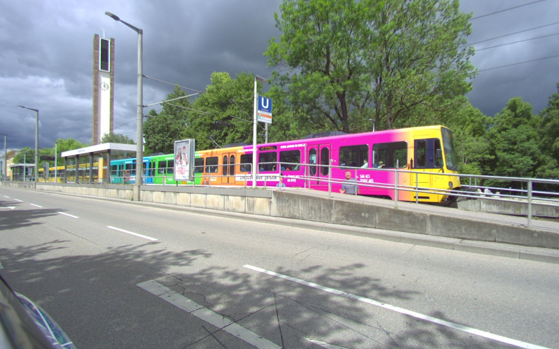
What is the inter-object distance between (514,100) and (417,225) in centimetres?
6071

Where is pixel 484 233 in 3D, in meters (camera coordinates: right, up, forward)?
(4.08, -1.14, 5.90)

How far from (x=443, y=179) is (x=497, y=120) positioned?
189ft

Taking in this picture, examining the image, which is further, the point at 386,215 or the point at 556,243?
the point at 386,215

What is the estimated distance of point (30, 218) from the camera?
10760mm

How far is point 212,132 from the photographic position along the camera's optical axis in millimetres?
28568

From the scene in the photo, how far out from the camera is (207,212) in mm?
11010

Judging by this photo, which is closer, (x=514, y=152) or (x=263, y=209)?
(x=263, y=209)

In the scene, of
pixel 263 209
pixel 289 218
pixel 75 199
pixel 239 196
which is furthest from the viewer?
pixel 75 199

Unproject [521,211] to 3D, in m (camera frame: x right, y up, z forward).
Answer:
(9.94, -1.47, 12.19)

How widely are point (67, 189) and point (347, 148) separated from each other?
24657 mm

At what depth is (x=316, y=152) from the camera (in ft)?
58.8

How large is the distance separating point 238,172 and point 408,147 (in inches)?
401

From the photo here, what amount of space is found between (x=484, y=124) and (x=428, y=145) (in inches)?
2442

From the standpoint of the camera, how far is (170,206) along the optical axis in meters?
13.2

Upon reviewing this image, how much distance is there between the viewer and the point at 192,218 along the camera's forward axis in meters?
10.1

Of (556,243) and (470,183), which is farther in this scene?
(470,183)

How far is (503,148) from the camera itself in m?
52.6

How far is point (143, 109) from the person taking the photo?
1650cm

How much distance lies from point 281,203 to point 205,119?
21.8 m

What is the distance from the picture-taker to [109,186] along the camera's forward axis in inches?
754

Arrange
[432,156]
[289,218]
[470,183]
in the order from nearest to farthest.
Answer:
[289,218]
[432,156]
[470,183]

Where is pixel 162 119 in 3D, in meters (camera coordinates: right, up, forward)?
(-13.79, 6.30, 34.16)
